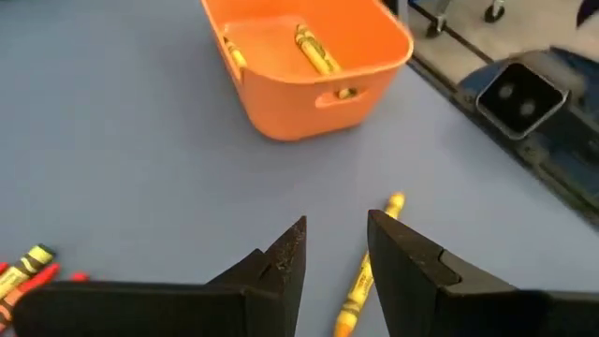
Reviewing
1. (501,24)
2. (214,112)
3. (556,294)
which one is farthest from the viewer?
(501,24)

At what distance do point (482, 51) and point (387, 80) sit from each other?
6.648 ft

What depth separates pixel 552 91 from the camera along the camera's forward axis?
0.607 feet

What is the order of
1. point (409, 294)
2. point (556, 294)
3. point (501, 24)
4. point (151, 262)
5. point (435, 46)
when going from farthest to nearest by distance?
point (501, 24)
point (435, 46)
point (151, 262)
point (409, 294)
point (556, 294)

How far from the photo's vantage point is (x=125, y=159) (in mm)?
176

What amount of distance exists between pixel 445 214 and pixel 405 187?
2.9 cm

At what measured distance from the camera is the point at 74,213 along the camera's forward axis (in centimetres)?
15.4

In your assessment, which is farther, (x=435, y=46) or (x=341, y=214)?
(x=435, y=46)

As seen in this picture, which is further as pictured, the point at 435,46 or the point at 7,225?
the point at 435,46

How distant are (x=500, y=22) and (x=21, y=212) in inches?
101.52

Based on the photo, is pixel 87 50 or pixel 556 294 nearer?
pixel 556 294

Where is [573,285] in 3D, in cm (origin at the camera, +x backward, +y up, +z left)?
(-17.1, -6.5, -15.4)

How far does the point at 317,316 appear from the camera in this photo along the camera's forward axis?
14.2 cm

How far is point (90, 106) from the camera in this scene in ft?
0.635

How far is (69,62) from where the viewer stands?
0.696 feet

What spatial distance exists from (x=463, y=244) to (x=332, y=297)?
0.086 metres

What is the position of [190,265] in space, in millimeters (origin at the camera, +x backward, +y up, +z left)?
(-147, -46, 55)

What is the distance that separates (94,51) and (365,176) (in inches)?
8.51

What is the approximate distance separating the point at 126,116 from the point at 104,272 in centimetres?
10.0

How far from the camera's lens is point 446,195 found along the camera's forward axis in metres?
0.194

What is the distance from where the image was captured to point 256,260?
0.220 ft

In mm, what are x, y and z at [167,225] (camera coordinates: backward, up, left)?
(-157, -28, 70)

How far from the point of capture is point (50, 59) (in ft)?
0.693
